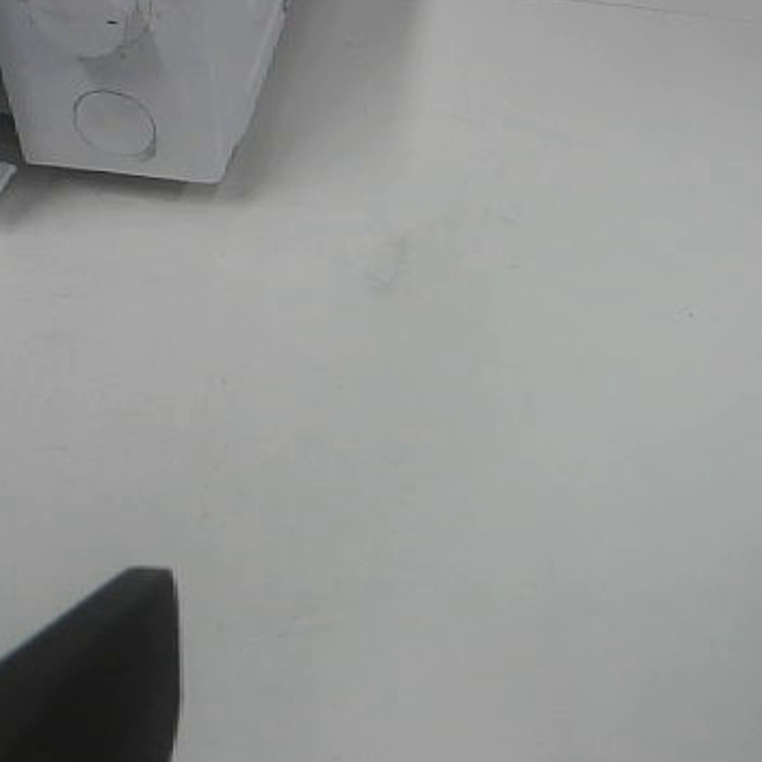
In gripper coordinates, the offset from the fingertips to the round button at x=115, y=122 is 0.165 meters left, 0.002 meters up and 0.395 meters forward.
